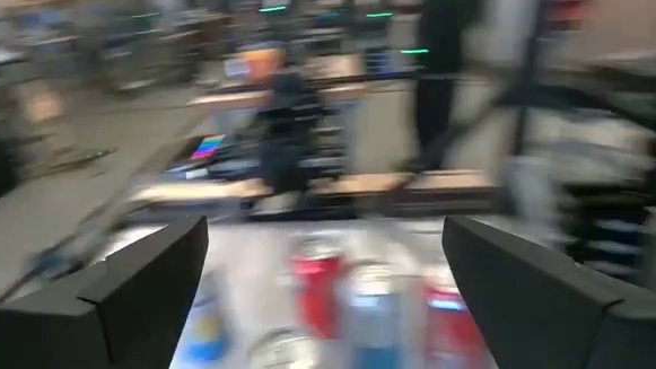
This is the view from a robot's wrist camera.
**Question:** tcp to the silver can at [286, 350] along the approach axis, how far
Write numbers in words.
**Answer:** thirteen centimetres

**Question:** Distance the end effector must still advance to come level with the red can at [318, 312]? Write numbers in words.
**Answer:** twenty-four centimetres

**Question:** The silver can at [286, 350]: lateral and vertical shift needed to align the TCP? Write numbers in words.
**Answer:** two centimetres left, nineteen centimetres down

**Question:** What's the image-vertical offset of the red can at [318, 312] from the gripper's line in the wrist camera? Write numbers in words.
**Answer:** twenty-four centimetres down

